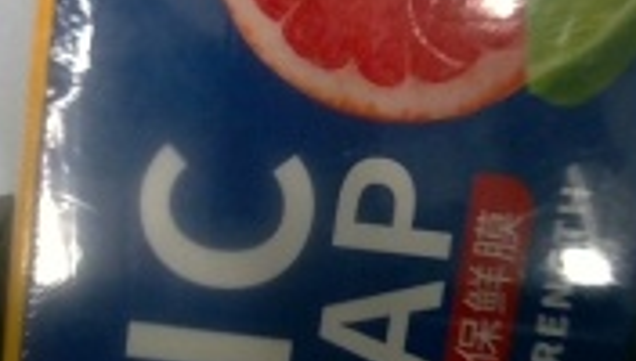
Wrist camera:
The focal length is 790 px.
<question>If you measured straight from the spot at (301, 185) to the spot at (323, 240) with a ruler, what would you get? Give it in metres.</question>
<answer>0.005m</answer>
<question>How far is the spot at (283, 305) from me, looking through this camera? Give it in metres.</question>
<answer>0.067m</answer>
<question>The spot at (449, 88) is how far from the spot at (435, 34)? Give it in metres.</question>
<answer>0.004m</answer>
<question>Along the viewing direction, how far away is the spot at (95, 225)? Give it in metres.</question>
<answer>0.065m</answer>
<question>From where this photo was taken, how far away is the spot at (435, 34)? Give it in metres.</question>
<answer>0.066m</answer>
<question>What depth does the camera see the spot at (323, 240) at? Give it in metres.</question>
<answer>0.067m</answer>
